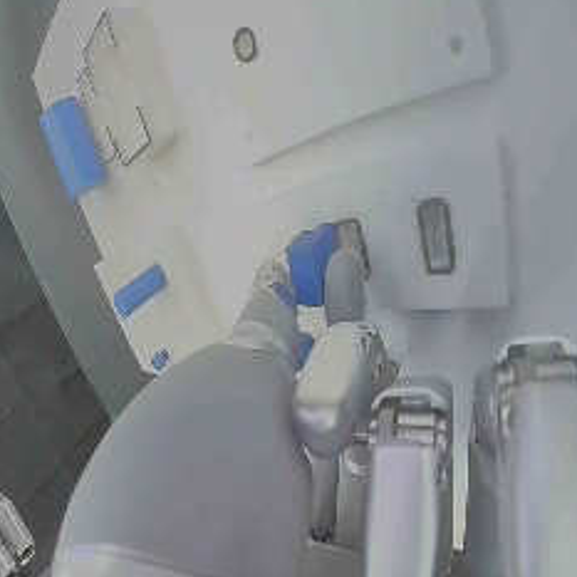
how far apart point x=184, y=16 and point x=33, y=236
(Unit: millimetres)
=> About 457 mm.
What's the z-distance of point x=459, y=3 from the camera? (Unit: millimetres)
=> About 85 mm.
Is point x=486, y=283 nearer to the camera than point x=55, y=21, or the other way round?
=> Point x=486, y=283.
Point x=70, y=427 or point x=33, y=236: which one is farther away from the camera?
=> Point x=70, y=427.
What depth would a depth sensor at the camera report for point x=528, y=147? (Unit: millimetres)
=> About 94 mm.
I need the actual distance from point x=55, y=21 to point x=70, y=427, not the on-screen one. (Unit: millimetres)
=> About 1126 mm.
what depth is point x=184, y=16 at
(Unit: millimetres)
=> About 143 mm.
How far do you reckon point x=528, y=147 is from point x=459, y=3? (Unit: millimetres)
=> About 43 mm.
